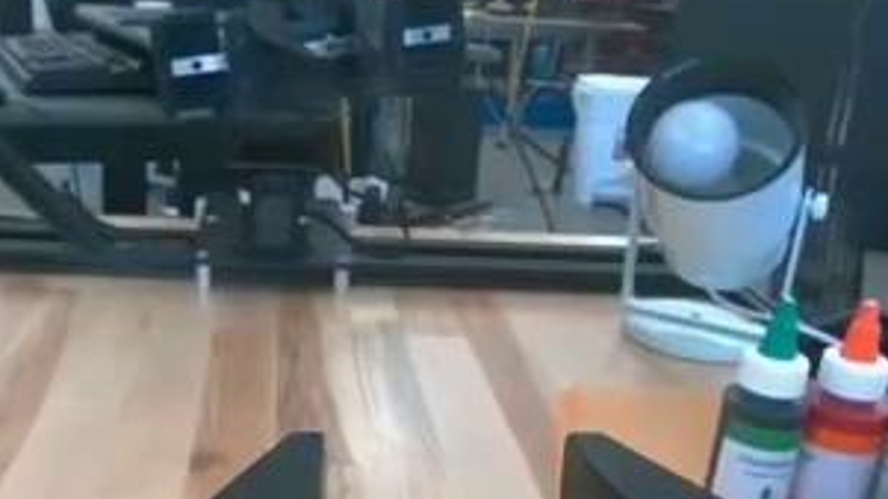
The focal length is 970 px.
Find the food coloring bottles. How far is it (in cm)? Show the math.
Location: (845, 470)
Opposite edges: (807, 421), (882, 434)
Size in the image = sqrt((882 - 807)**2 + (434 - 421)**2) = 76 px
True size ~ 3.0 cm
Distance = focal length * true size / size in the image = 970 * 3.0 / 76 = 38.3 cm
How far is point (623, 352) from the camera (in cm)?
66.7
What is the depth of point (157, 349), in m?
0.62
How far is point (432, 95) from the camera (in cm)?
60.2
